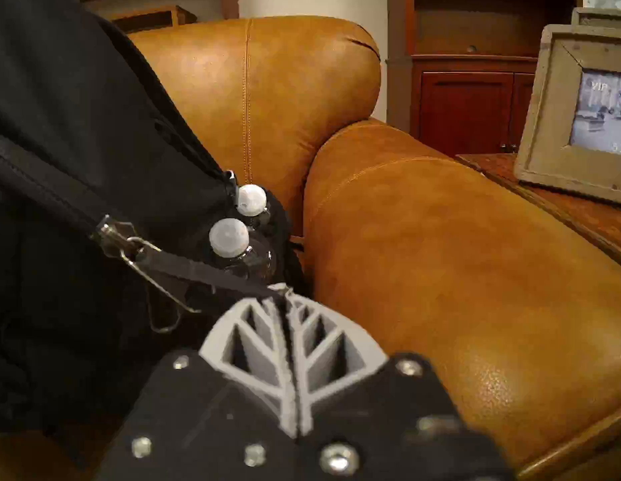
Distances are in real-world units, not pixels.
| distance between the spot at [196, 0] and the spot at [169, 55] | 1146 mm |
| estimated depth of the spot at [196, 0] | 1408 mm |
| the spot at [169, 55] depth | 629 mm |
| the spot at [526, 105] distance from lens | 1287 mm |
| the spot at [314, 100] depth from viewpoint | 649 mm |
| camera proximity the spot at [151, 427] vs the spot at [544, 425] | the spot at [151, 427] |
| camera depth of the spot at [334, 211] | 374 mm |
